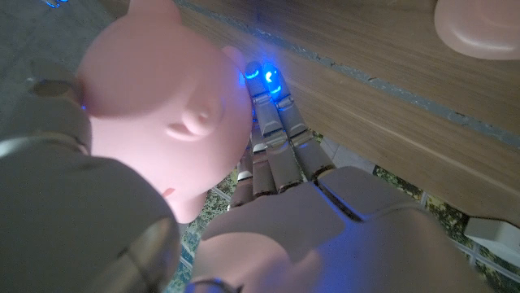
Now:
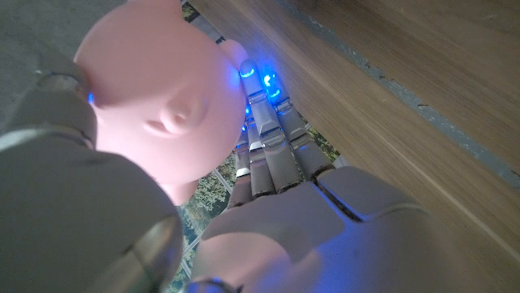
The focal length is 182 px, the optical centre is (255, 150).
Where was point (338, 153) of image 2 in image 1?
[321, 135]
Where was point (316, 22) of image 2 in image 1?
[264, 32]
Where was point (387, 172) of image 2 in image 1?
[367, 140]
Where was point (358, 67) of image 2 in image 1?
[311, 60]
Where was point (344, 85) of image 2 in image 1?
[306, 78]
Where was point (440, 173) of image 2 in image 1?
[407, 129]
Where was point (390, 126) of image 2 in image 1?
[354, 102]
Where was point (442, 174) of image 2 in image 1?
[408, 129]
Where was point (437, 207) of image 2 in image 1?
[415, 158]
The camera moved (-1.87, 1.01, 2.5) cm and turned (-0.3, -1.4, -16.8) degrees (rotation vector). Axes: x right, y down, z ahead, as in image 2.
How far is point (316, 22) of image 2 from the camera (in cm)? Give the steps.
Same point in image 1: (264, 32)
Lens distortion: small, but non-square pixels can throw off triangulation
Depth by eye ≈ 28.2 cm
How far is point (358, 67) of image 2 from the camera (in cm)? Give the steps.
Same point in image 1: (311, 60)
Lens distortion: small, but non-square pixels can throw off triangulation
Depth by eye ≈ 27.2 cm
